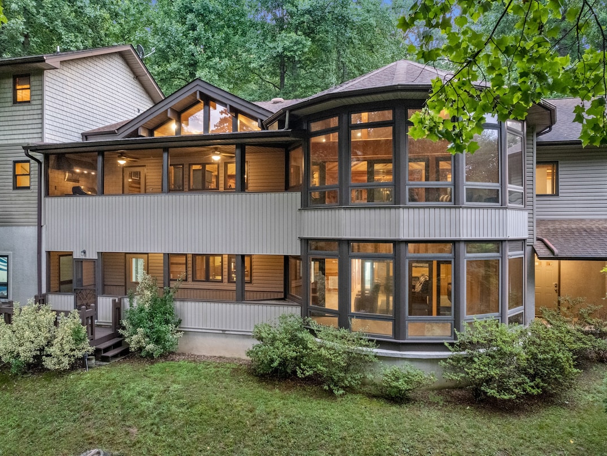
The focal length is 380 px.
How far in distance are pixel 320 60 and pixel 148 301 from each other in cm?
1827

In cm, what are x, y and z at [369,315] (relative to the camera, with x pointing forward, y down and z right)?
(827, 192, 144)

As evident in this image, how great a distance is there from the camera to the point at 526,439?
20.4 ft

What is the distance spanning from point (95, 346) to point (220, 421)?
458cm

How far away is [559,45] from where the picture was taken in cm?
1894

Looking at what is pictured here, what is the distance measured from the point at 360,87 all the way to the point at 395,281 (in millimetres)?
4245

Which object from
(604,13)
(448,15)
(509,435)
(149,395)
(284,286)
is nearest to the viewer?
(448,15)

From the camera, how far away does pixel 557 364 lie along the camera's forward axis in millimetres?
7298

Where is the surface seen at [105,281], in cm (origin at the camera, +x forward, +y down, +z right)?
(1416, 205, -758)

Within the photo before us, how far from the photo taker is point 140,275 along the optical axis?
1373 cm

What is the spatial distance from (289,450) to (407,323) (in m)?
3.50

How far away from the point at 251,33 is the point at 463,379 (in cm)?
2224

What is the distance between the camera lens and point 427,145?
807 cm

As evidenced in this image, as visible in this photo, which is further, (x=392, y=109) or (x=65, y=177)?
(x=65, y=177)

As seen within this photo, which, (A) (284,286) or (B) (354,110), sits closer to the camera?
(B) (354,110)

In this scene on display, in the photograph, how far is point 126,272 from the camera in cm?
1411

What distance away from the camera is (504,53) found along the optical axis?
3820 mm

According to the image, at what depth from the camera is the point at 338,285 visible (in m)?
8.63

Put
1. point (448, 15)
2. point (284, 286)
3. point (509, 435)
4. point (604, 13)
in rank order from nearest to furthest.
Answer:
point (448, 15)
point (509, 435)
point (284, 286)
point (604, 13)

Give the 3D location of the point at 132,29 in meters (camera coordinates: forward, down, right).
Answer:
(23.90, -12.72, -11.01)

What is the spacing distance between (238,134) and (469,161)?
5774 millimetres

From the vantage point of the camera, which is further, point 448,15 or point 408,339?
point 408,339

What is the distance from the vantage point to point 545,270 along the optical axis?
1288 centimetres
